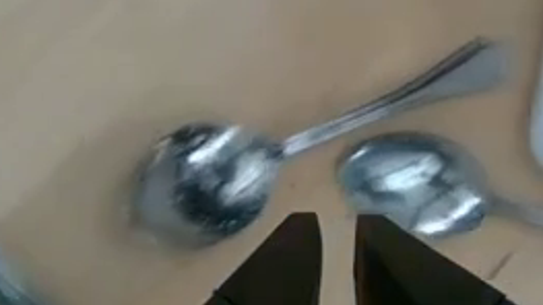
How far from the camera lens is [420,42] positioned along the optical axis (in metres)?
0.28

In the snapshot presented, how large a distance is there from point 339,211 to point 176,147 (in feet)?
0.23

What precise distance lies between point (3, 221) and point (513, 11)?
0.23 meters

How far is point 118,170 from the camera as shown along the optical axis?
21.8cm

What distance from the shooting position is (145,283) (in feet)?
0.71

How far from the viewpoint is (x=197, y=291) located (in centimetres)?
22.4

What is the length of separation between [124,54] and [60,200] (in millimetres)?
53

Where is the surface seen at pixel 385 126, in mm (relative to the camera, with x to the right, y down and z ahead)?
(44, -10, 262)

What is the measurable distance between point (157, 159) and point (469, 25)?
15.5 cm

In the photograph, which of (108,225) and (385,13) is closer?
(108,225)

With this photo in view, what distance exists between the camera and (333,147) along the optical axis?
252 millimetres

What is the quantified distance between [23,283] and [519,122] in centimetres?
21.0

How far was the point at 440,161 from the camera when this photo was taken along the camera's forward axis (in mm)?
265

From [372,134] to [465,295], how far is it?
186 millimetres

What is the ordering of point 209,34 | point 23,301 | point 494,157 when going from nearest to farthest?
point 23,301 < point 209,34 < point 494,157

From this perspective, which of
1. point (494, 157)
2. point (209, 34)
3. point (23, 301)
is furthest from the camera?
point (494, 157)

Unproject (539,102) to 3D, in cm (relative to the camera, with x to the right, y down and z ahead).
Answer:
(11.4, -2.2, 28.6)

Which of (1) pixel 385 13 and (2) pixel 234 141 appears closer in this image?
(2) pixel 234 141

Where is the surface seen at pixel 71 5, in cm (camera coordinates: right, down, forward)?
(-6.7, -4.9, 21.9)

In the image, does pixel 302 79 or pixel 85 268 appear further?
pixel 302 79

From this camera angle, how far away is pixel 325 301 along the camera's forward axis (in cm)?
24.1

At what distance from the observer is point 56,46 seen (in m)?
0.21

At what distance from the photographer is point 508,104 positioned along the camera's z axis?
0.954 ft
